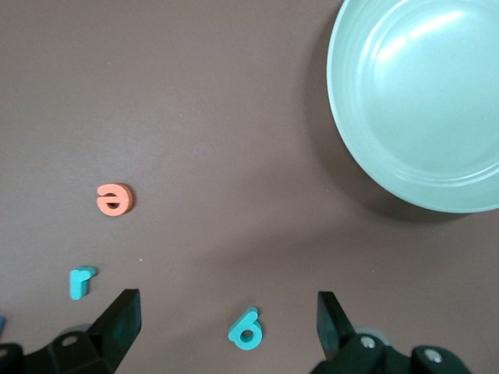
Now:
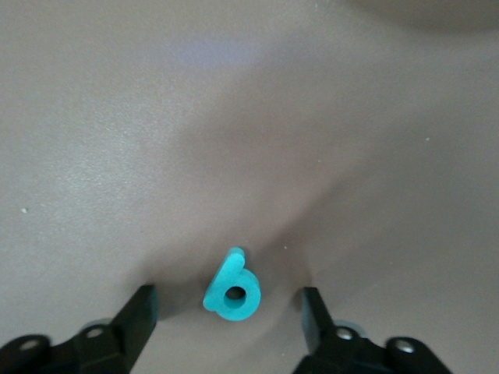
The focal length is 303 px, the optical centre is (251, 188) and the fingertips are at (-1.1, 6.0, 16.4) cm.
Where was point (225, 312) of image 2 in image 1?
[239, 344]
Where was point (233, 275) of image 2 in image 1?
[248, 323]
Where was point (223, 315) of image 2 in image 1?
[238, 345]
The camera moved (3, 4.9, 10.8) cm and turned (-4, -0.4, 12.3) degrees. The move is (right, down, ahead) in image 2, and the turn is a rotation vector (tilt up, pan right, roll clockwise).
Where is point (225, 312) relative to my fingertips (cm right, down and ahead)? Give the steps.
In image 1: (239, 344)
Lens distortion: small
With the camera's turn undone = (239, 344) rotated by (4, 0.4, -12.3) degrees = (272, 317)
Disparity in x = 272 - 225 = 47 px
Pixels from centre = 272 - 251 = 21 px
Depth = (focal length * move right - pixels from centre * move ahead) / disparity = (303 * 3 - 21 * 10.8) / 47 = (909 - 226.8) / 47 = 682.2 / 47 = 14.5 cm
Right of the camera = (x - centre x) * depth / focal length = (225 - 251) * 14.5 / 303 = -1.2 cm
Down from the camera = (y - centre y) * depth / focal length = (312 - 188) * 14.5 / 303 = 5.9 cm
Offset = (right, down, depth) - fingertips = (-1.2, 5.9, 14.5) - (-1.1, 6.0, 16.4) = (-0.1, -0.1, -1.9) cm
Between the fingers? yes
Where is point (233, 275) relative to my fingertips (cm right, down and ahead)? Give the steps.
In image 1: (248, 323)
Lens distortion: small
With the camera's turn undone = (248, 323) rotated by (4, 0.4, -12.3) degrees = (276, 296)
Disparity in x = 276 - 233 = 43 px
Pixels from centre = 276 - 251 = 25 px
Depth = (focal length * move right - pixels from centre * move ahead) / disparity = (303 * 3 - 25 * 10.8) / 43 = (909 - 270) / 43 = 639 / 43 = 14.9 cm
Right of the camera = (x - centre x) * depth / focal length = (233 - 251) * 14.9 / 303 = -0.9 cm
Down from the camera = (y - centre y) * depth / focal length = (275 - 188) * 14.9 / 303 = 4.3 cm
Offset = (right, down, depth) - fingertips = (-0.9, 4.3, 14.9) - (-1.1, 6.0, 16.4) = (0.2, -1.7, -1.5) cm
Between the fingers? no
